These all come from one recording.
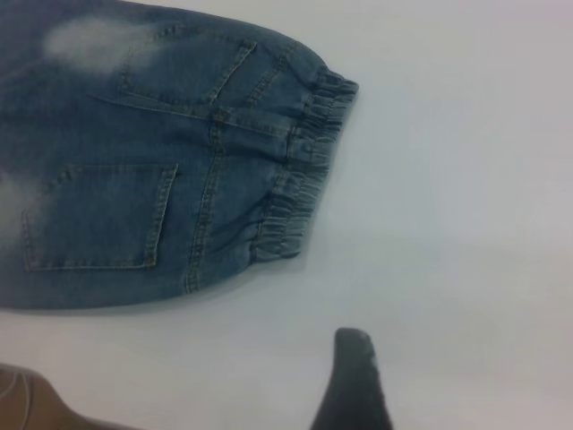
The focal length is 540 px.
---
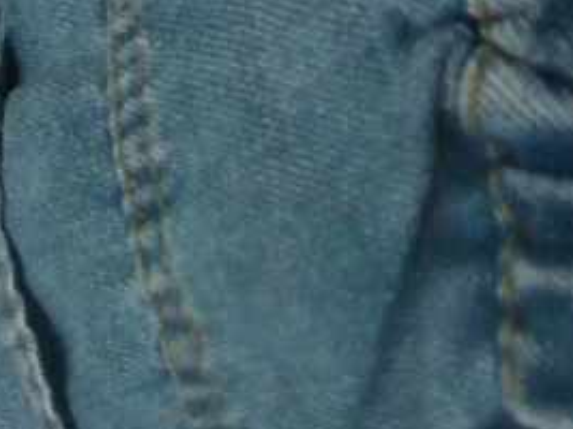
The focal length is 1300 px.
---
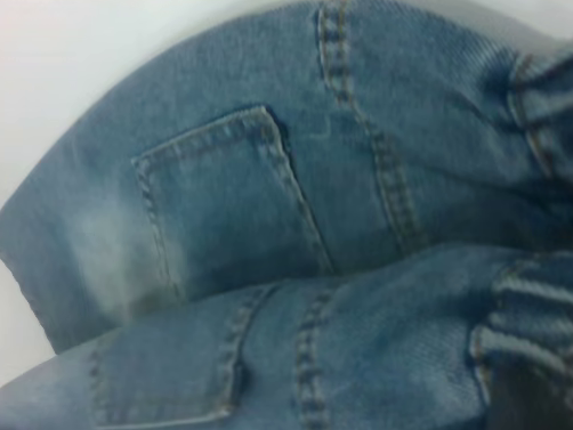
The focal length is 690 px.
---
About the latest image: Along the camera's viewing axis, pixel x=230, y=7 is 23cm out.
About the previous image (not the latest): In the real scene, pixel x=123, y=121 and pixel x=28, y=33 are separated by 3cm, point to point.
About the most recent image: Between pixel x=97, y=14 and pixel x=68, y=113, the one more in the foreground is pixel x=97, y=14.
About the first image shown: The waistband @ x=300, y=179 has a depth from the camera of 50cm.
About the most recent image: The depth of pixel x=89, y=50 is 30cm.
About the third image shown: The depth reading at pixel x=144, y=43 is 27cm.
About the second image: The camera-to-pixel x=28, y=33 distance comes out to 20cm.
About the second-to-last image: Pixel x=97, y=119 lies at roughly 18cm from the camera.
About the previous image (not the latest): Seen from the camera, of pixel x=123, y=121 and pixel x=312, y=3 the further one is pixel x=123, y=121.
